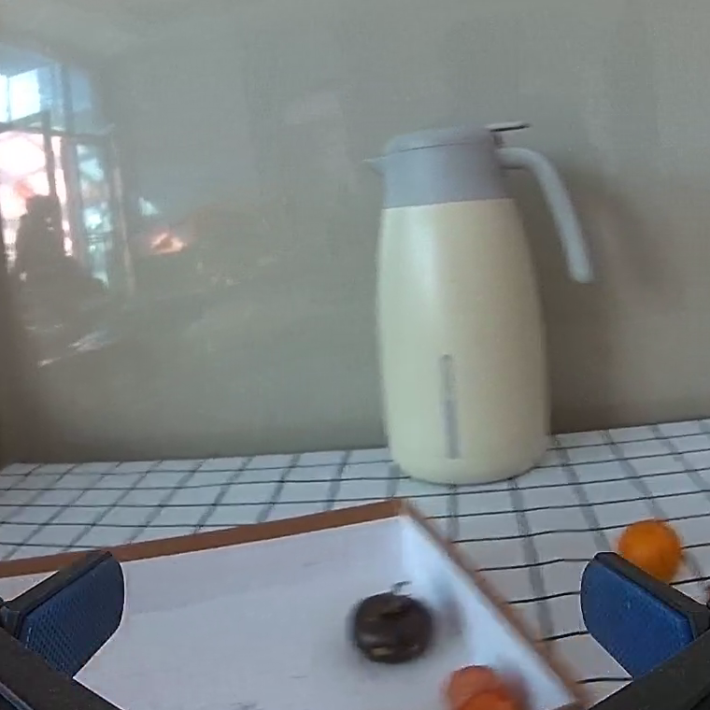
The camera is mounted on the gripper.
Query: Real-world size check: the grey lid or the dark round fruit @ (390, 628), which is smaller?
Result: dark round fruit
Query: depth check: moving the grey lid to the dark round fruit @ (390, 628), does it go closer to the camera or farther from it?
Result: closer
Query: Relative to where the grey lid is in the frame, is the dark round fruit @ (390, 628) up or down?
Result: down
